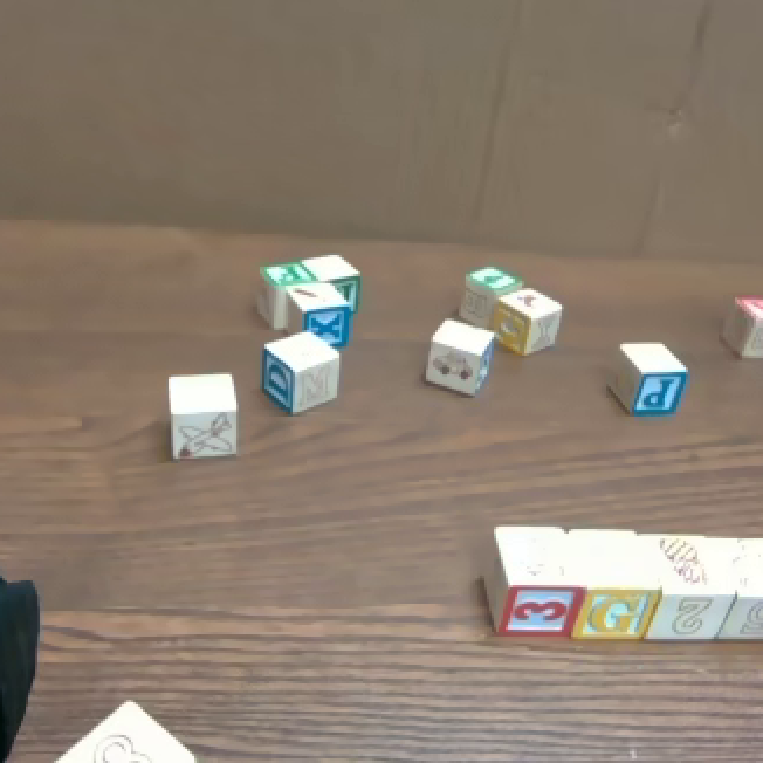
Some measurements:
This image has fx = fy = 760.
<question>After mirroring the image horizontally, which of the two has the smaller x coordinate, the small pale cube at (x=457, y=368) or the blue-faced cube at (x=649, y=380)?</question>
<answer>the blue-faced cube</answer>
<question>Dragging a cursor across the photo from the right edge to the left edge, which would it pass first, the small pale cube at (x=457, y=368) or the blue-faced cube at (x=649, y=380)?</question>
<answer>the blue-faced cube</answer>
